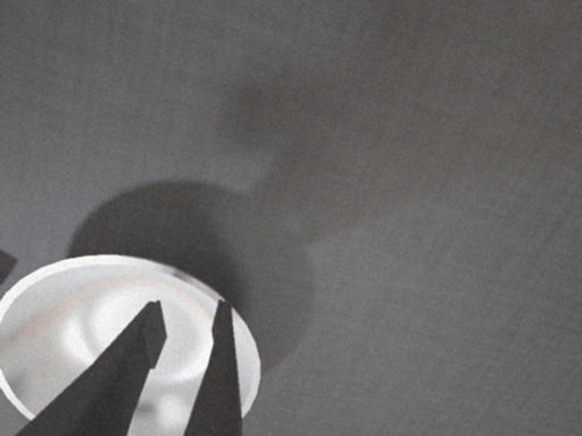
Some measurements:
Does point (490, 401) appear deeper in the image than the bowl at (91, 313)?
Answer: yes
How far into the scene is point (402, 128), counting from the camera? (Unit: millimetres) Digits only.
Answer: 139
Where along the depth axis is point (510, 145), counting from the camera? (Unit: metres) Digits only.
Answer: 0.143
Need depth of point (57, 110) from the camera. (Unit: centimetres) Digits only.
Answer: 13.3
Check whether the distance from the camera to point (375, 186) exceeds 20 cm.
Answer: no
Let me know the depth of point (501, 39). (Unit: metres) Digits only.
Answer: 0.128
